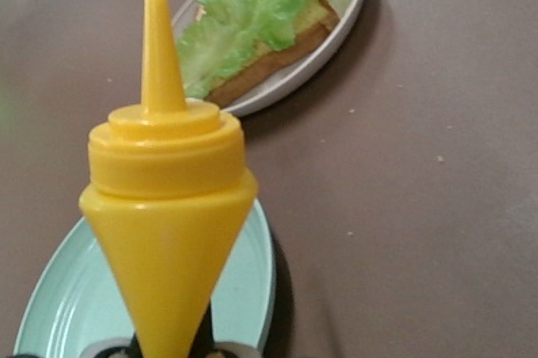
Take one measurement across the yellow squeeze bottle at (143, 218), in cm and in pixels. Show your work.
Physical size ≈ 3.7 cm
Edge pixels: (81, 201), (232, 244)
Size in pixels = sqrt((232 - 81)^2 + (244 - 201)^2) = 157 px
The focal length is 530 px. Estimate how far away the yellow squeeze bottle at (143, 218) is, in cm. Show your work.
Distance = focal length * physical size / size in pixels = 530 * 3.7 / 157 = 12.5 cm
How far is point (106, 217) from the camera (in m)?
0.117
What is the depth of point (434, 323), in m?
0.226
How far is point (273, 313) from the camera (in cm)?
27.5
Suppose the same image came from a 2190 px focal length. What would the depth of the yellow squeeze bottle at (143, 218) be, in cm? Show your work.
Distance = focal length * physical size / size in pixels = 2190 * 3.7 / 157 = 51.6 cm
